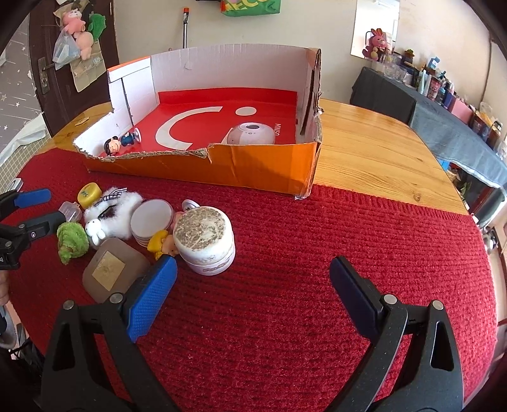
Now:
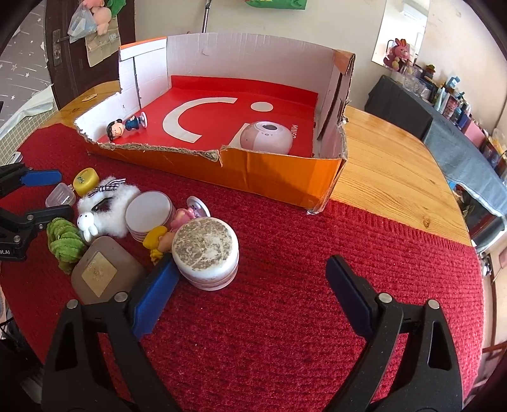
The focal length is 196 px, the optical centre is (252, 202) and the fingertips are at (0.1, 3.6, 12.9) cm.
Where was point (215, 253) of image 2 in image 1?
[211, 234]
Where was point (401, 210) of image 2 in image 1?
[389, 188]
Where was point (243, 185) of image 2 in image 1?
[233, 180]
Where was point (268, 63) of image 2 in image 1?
[248, 70]
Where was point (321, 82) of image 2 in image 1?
[298, 81]
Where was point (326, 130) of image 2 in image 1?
[307, 124]
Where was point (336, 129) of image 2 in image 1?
[313, 120]
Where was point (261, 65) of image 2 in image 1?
[241, 73]
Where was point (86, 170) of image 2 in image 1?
[89, 185]
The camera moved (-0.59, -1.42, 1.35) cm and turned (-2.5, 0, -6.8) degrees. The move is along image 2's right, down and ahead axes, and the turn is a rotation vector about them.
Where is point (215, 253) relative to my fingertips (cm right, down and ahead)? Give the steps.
Same point in image 1: (211, 234)
Lens distortion: small
With the camera's turn undone = (211, 234) rotated by (2.5, 0, 6.8) degrees = (208, 220)
Parallax in y = 220 - 253 = -33 px
Pixels from centre = 220 - 202 = 18 px
Depth = (focal length * move down - pixels from centre * move ahead) / parallax = (196 * (-1.42) - 18 * 1.35) / (-33) = (-278.32 - 24.3) / (-33) = -302.62 / (-33) = 9.2 cm
Right of the camera = (x - centre x) * depth / focal length = (215 - 252) * 9.2 / 196 = -1.7 cm
Down from the camera = (y - centre y) * depth / focal length = (253 - 202) * 9.2 / 196 = 2.4 cm
From the fingertips = (right, down, depth) - fingertips = (-1.7, 2.4, 9.2) - (0.1, 3.6, 12.9) = (-1.8, -1.2, -3.7) cm
Between the fingers? no
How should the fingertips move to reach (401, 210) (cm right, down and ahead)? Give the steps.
Same point in image 1: (389, 188)
Lens distortion: too large to triangulate
Depth ~ 16.7 cm
Right of the camera ~ 16.3 cm
Down from the camera ~ 1.0 cm
From the fingertips = (right, down, depth) - fingertips = (16.3, 1.0, 16.7) - (0.1, 3.6, 12.9) = (16.2, -2.6, 3.8) cm
Between the fingers? no
